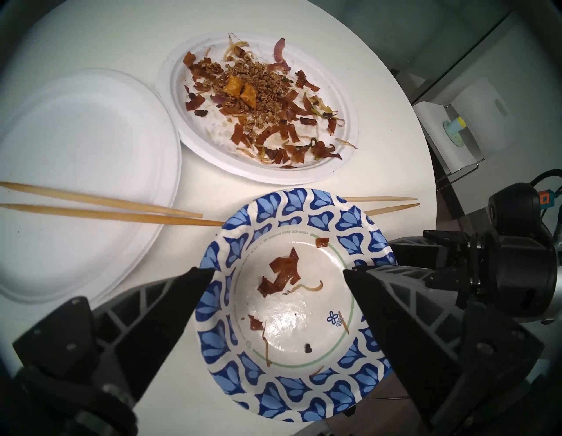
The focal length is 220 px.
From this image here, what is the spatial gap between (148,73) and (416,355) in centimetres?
34.2

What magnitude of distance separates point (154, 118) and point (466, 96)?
68.99 inches

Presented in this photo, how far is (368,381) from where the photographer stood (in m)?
0.150

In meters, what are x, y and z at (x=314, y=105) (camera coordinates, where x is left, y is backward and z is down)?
(-0.051, -0.298, -0.160)

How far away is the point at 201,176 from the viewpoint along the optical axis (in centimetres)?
20.8

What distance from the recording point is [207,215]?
197 mm

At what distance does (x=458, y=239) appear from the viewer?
196 mm

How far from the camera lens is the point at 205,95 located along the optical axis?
0.241m

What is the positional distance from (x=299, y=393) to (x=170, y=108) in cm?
27.9

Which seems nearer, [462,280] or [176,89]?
[462,280]

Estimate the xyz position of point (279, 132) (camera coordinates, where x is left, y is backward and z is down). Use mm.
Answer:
(0, -259, -104)

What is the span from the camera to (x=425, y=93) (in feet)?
4.703

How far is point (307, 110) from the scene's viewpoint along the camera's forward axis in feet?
0.942

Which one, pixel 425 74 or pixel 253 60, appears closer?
pixel 253 60

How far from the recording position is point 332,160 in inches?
9.63

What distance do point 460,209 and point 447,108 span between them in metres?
0.785

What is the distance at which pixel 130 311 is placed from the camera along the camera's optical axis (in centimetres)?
6.5

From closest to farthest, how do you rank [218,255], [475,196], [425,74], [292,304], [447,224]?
[218,255]
[292,304]
[425,74]
[475,196]
[447,224]

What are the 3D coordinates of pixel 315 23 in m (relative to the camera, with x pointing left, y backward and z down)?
(-0.079, -0.410, -0.428)

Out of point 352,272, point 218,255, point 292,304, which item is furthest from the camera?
point 292,304

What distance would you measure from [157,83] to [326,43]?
0.355 meters

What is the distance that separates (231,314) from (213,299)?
3.7cm

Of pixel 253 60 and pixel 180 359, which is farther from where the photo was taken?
pixel 253 60
